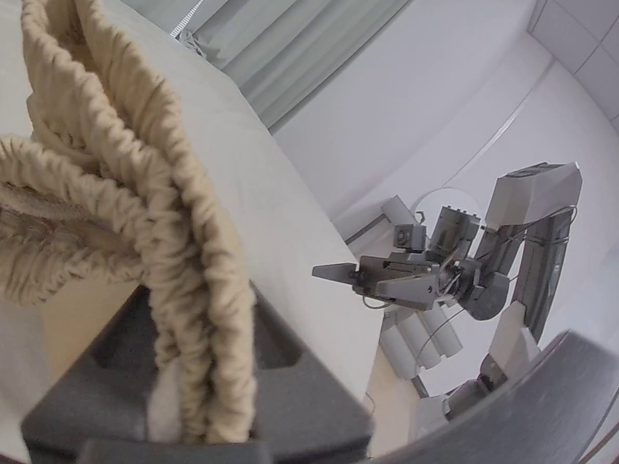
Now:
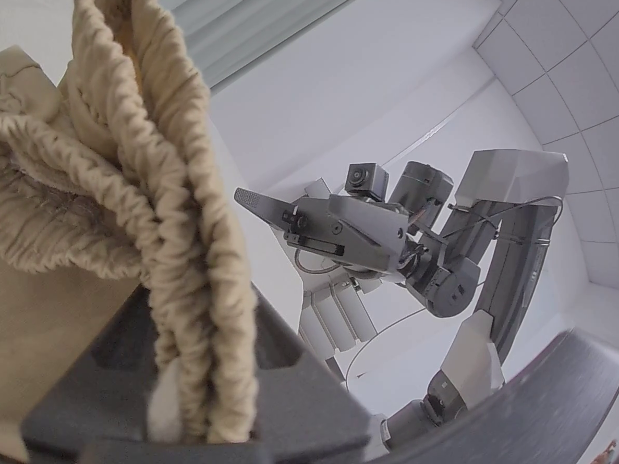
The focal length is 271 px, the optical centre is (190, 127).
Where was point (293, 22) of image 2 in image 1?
[347, 45]
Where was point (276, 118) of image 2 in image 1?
[345, 141]
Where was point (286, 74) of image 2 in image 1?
[349, 97]
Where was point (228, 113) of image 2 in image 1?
[298, 143]
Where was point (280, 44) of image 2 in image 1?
[338, 68]
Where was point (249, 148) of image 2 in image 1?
[322, 174]
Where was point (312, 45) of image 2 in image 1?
[369, 64]
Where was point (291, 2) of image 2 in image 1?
[342, 28]
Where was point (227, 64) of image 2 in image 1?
[290, 97]
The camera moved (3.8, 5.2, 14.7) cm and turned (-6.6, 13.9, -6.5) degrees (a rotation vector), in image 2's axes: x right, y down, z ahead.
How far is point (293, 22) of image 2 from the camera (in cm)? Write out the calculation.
Match in image 1: (347, 45)
Lens distortion: too large to triangulate
Depth by eye ≈ 187.5 cm
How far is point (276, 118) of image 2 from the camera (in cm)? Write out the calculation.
Match in image 1: (345, 141)
Lens distortion: too large to triangulate
Depth by eye ≈ 203.6 cm
